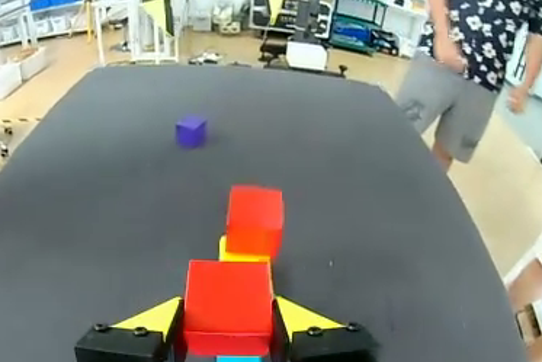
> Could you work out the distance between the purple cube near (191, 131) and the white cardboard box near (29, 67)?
302.5cm.
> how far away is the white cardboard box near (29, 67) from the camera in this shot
234.5cm.
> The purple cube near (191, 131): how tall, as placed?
2.9cm.
